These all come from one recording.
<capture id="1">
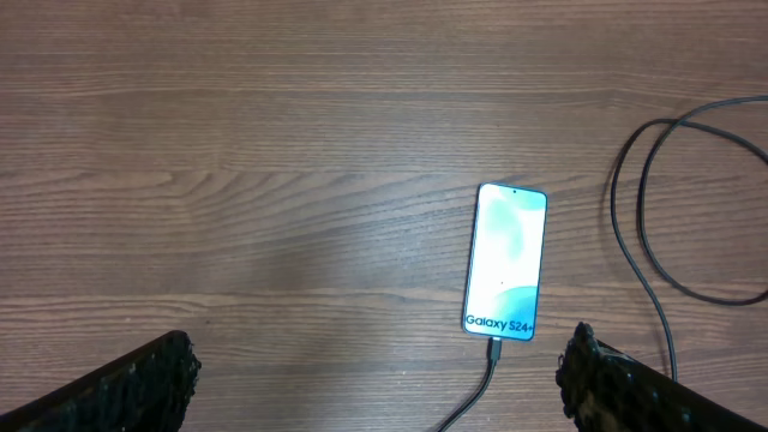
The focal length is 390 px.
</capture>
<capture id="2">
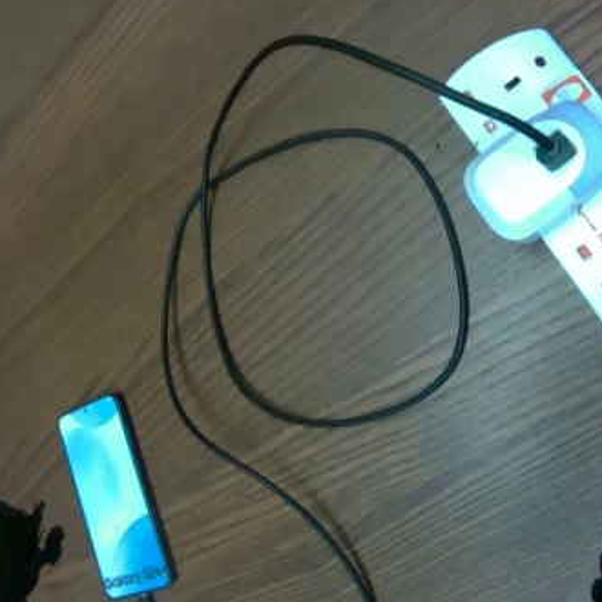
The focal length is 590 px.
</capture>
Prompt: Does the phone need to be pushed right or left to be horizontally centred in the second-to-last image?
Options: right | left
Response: left

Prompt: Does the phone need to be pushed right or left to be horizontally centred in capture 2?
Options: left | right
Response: right

